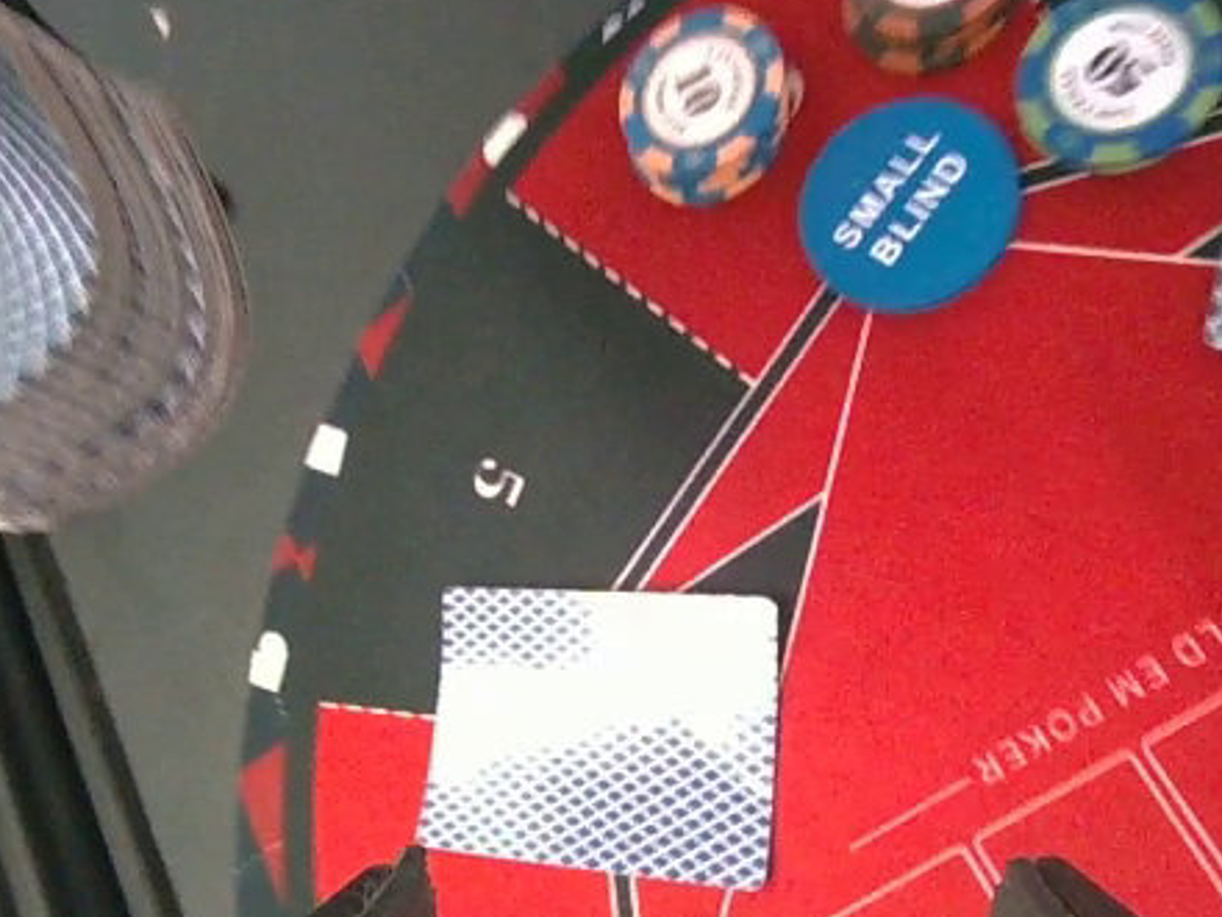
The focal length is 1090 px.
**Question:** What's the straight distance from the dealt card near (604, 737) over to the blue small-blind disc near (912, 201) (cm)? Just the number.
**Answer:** 13.7

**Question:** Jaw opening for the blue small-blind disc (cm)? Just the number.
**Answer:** 4.7

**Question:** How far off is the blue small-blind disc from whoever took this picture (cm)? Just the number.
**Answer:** 23.7

